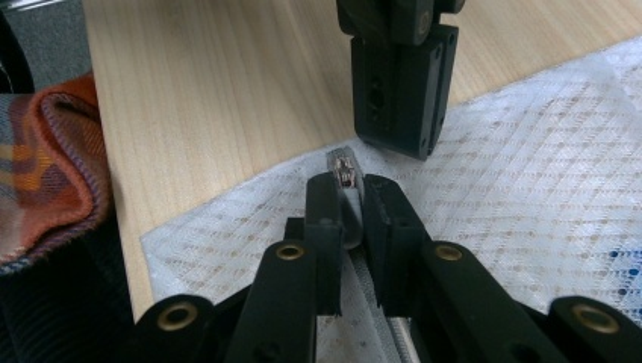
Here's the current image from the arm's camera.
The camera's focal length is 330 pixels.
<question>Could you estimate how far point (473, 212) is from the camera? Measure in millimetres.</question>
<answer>114</answer>
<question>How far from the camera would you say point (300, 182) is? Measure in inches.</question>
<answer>4.7</answer>
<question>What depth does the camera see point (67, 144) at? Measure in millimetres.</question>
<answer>112</answer>
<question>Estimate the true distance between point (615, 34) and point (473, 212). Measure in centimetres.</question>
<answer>10.5</answer>
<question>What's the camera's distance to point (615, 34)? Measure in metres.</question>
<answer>0.138</answer>
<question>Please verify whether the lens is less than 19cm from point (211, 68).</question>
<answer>yes</answer>
